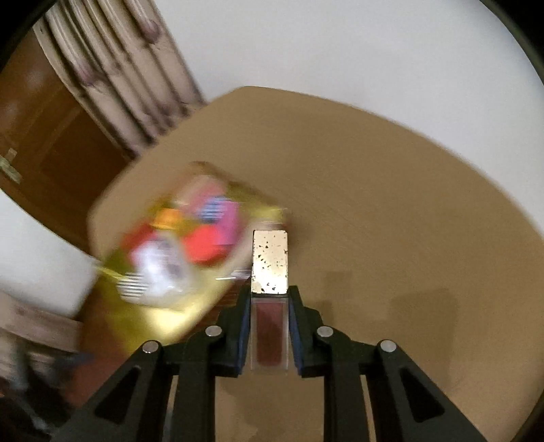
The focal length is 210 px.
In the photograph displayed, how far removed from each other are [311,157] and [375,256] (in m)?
0.19

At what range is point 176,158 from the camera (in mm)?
406

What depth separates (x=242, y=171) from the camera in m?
0.34

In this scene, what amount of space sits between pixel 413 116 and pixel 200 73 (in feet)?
2.31

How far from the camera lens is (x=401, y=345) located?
178 mm

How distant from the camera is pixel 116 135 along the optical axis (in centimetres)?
62.6

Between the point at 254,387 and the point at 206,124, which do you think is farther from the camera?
the point at 206,124

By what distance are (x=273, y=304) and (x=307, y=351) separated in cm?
4.0

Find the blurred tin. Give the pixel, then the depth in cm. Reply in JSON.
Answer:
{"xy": [177, 252], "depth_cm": 25.0}

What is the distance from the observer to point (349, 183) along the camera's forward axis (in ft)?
0.96

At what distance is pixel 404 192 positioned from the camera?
0.871 feet

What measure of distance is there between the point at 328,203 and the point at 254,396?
0.27 m

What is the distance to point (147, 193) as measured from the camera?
373mm

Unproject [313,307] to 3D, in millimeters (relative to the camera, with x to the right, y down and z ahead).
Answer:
(48, 83, 223)

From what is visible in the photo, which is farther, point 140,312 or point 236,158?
point 236,158

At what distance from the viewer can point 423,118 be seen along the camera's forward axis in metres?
0.27

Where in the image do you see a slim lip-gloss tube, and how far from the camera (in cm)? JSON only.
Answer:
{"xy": [269, 282], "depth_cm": 11.4}

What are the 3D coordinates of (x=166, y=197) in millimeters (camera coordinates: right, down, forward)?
(-158, -55, 289)

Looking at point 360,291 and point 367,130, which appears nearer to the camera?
point 360,291
